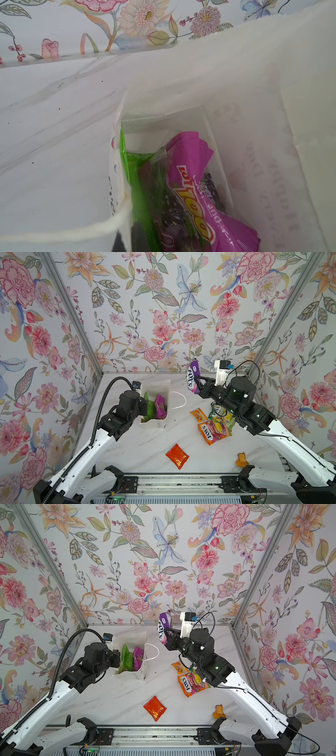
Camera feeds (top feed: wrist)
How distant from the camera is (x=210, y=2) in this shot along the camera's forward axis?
0.562 metres

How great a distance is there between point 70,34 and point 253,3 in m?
0.528

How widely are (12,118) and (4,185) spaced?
0.141 metres

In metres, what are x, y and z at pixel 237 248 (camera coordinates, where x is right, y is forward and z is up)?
(0.058, 0.183, -0.098)

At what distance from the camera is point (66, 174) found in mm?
340

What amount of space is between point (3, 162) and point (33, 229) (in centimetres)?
13.9

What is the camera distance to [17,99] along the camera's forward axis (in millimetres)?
398

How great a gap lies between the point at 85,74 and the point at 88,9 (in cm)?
14.7

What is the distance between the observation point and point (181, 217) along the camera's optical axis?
211 mm

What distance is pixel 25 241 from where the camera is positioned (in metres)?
0.276

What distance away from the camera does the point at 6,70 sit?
43.1 centimetres

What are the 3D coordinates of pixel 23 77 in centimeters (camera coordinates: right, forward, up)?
(-36.5, 43.0, 11.5)

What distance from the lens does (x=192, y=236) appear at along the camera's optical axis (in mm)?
205

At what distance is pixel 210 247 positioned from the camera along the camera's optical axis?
187 mm

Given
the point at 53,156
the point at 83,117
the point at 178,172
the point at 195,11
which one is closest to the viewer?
the point at 178,172

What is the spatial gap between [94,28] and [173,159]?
0.444 metres

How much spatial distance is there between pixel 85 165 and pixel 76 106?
139 millimetres

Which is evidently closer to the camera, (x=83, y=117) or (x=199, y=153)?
(x=199, y=153)

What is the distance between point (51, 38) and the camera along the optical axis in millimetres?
465

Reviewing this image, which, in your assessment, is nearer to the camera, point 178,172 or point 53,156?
point 178,172

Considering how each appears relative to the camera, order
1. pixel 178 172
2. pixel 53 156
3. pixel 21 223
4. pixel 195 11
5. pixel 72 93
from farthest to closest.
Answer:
pixel 195 11
pixel 72 93
pixel 53 156
pixel 21 223
pixel 178 172

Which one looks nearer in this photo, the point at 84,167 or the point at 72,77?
the point at 84,167

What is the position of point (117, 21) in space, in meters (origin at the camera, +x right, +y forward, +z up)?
(-0.137, 0.499, 0.260)
